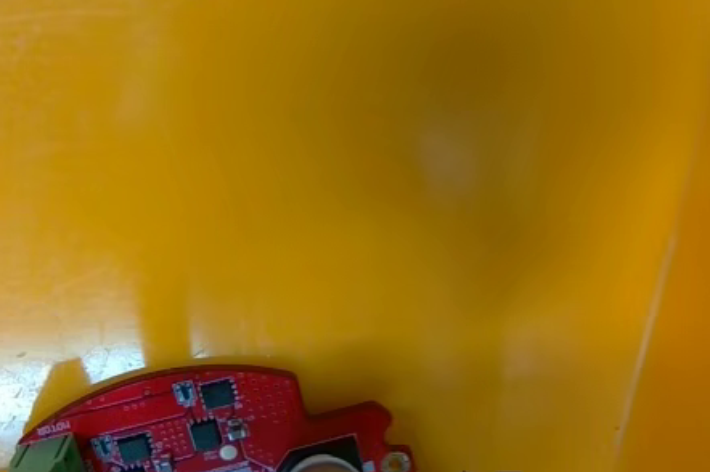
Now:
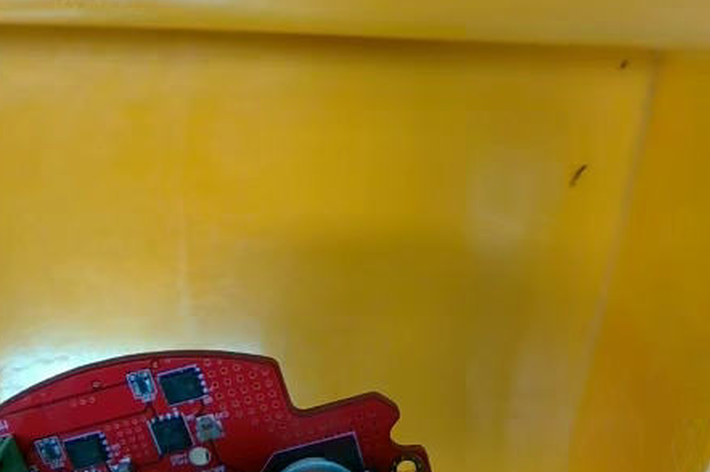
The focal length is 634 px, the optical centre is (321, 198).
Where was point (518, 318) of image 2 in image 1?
[531, 240]
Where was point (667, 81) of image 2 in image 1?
out of view
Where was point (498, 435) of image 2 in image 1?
[501, 454]
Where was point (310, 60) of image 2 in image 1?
out of view
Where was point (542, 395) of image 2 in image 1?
[574, 378]
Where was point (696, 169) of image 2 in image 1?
out of view
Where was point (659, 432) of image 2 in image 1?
out of view
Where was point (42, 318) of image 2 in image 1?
out of view
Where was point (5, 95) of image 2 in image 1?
out of view
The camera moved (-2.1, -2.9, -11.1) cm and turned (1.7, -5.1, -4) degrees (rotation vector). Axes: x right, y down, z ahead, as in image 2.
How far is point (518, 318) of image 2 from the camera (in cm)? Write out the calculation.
In image 1: (531, 240)
Lens distortion: small
Without the rotation = (531, 240) rotated by (-1.7, 5.1, 4) degrees = (592, 278)
Disparity in x = 592 − 518 = 74 px
Pixels from centre = 592 − 321 = 271 px
Depth = (focal length × move right − pixels from centre × move ahead) ÷ disparity = (634 × (-2.1) − 271 × (-11.1)) ÷ 74 = (-1331.4 − (-3008.1)) ÷ 74 = 1676.7 ÷ 74 = 22.7 cm
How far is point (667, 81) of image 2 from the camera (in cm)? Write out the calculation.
In image 1: out of view, so can't triangulate
Depth by eye ≈ 19.4 cm
